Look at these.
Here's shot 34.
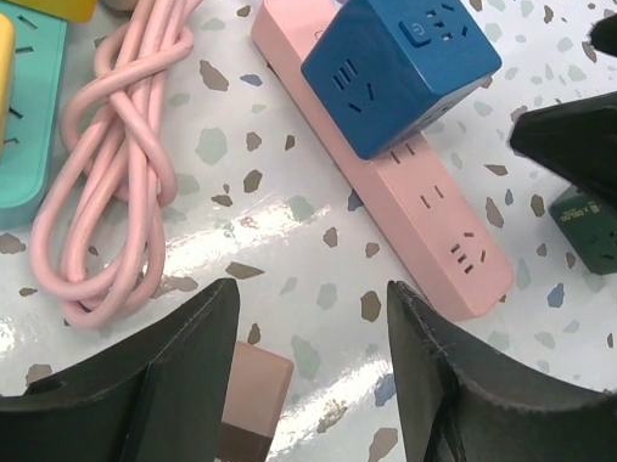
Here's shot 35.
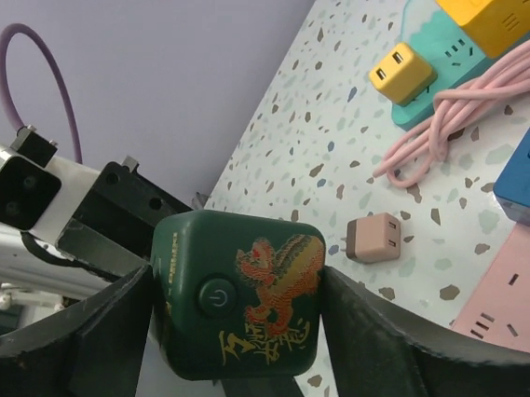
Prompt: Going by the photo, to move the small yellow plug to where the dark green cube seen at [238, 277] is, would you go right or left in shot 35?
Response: left

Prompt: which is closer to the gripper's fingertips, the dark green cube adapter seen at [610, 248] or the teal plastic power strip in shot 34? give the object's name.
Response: the teal plastic power strip

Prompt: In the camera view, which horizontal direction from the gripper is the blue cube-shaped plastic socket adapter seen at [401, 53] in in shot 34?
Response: right

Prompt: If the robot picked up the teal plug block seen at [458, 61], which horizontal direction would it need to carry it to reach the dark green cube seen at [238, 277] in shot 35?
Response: left

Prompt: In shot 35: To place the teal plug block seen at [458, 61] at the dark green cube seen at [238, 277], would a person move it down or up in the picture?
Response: down

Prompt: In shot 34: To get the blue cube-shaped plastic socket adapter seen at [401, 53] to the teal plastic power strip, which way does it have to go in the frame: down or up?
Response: down

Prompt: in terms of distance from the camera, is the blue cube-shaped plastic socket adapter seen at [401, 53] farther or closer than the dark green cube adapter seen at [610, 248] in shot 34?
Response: closer

